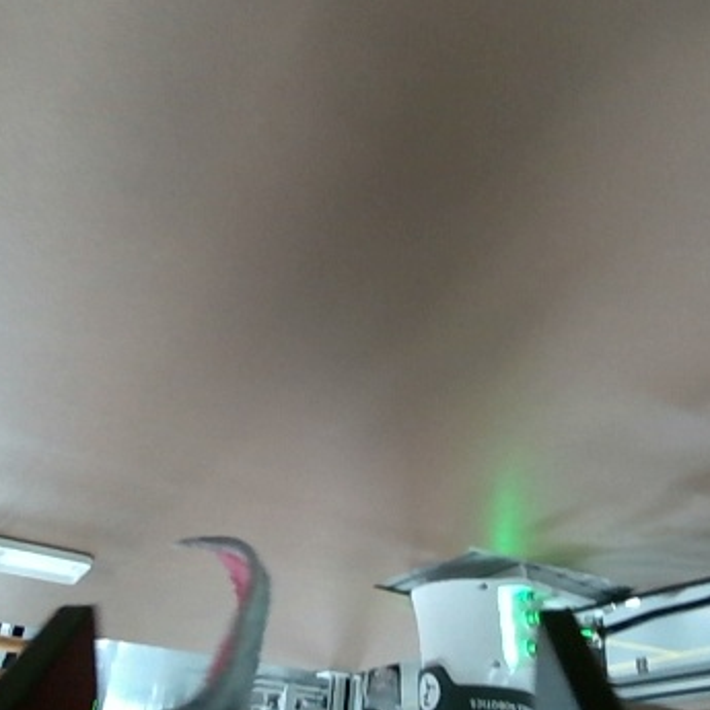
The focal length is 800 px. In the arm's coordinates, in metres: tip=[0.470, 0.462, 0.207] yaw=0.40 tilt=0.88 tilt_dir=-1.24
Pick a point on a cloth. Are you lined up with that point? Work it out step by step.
Cloth: at (219, 678)
Going straight down, the gripper lands at: (379, 9)
Error right in the picture ≈ -0.021 m
Error up in the picture ≈ -0.006 m
Picture right, in the arm's axes = (cos(yaw), sin(yaw)) = (cos(0.40), sin(0.40)) = (0.921, 0.389)
Picture up, in the arm's axes = (-sin(yaw), cos(yaw)) = (-0.389, 0.921)
Move = error right · picture right + error up · picture up = -0.021 · (0.921, 0.389) + (-0.006) · (-0.389, 0.921) = (-0.017, -0.014) m
Goal = tip + move = (0.470, 0.462) + (-0.017, -0.014) = (0.453, 0.448) m
Distance to move = √((-0.017)² + (-0.014)²) = 0.022 m
Lined up (within 0.02 m)? 0.022 ≥ 0.02, so no
